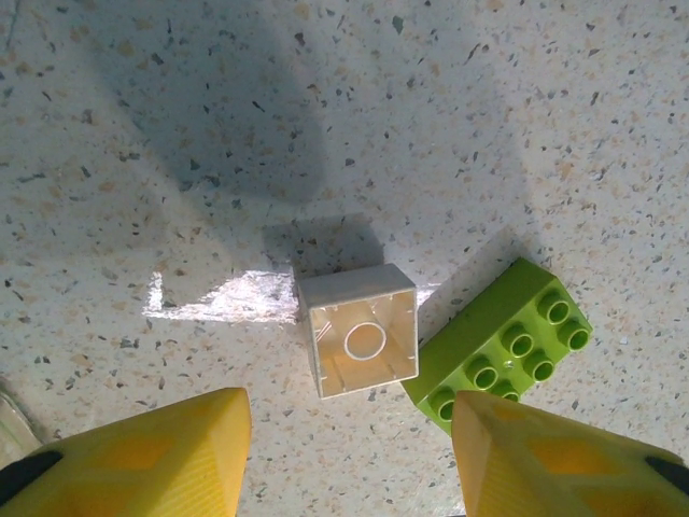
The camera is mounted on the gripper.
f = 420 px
[request] If I want to set a napkin beside the white lego @ (360,311) on the side facing the green brick @ (503,345), which side of the white lego @ (360,311) is that in the image, left or right?
[reply] right
[request] Tapping the white lego @ (360,311) on its left side as the camera sees it: will that move the white lego @ (360,311) away from the green brick @ (503,345)?
[reply] no
